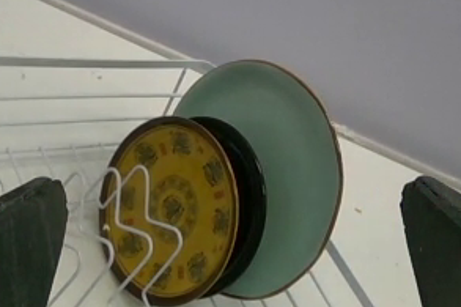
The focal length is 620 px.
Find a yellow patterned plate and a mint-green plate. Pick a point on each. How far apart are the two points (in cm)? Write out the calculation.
Yellow patterned plate: at (172, 207), depth ≈ 48.9 cm
Mint-green plate: at (293, 151), depth ≈ 47.8 cm
Gap across the image ≈ 10.5 cm
Depth gap = 48.9 - 47.8 = 1.1 cm
Total distance = sqrt(gap across the image^2 + depth gap^2) = sqrt(10.5^2 + 1.1^2) = 10.6 cm
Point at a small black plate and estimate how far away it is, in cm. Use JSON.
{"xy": [250, 184], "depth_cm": 47.4}
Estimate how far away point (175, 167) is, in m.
0.492
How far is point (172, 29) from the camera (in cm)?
78.7
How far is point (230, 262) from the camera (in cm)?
46.6
